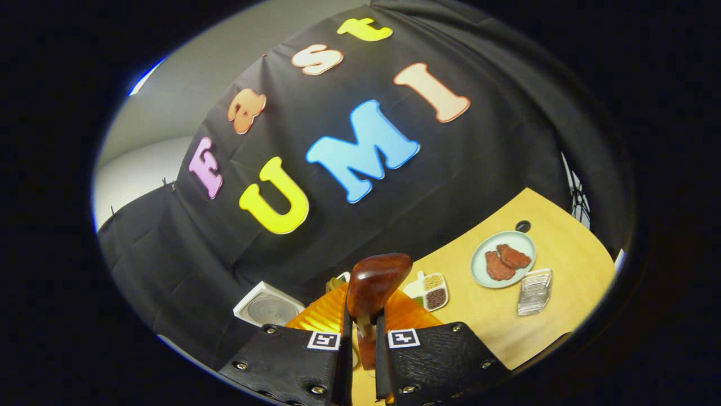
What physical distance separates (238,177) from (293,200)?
0.323m

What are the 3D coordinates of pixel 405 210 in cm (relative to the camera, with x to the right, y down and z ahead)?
(17.2, 1.6, 69.7)

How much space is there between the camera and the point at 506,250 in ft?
1.285

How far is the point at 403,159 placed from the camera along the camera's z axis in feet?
2.073

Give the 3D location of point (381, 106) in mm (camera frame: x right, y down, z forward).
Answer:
(70, -415, 567)

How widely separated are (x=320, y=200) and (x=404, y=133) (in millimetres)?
437

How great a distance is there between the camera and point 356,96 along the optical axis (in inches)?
22.04

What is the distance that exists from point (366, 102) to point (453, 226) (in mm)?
663

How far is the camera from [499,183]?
59.8 cm

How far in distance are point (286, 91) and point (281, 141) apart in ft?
0.856

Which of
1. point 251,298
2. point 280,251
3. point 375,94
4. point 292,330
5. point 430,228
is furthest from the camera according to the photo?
point 280,251

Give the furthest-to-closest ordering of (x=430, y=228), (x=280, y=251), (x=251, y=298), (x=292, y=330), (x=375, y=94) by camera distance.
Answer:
(x=280, y=251) > (x=430, y=228) > (x=375, y=94) > (x=251, y=298) > (x=292, y=330)

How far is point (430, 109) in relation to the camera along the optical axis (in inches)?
21.40

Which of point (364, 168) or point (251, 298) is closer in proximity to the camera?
point (251, 298)

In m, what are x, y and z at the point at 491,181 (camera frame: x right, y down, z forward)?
(0.535, -0.118, 0.603)

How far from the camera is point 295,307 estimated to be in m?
0.507

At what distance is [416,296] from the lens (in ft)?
1.711

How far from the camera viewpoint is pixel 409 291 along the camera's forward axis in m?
0.560

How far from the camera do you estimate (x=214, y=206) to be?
74.9 centimetres

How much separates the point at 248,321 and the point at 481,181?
44.31 inches

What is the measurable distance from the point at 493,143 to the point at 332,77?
2.304ft

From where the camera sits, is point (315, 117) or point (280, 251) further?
point (280, 251)

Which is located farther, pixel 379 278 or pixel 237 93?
pixel 237 93
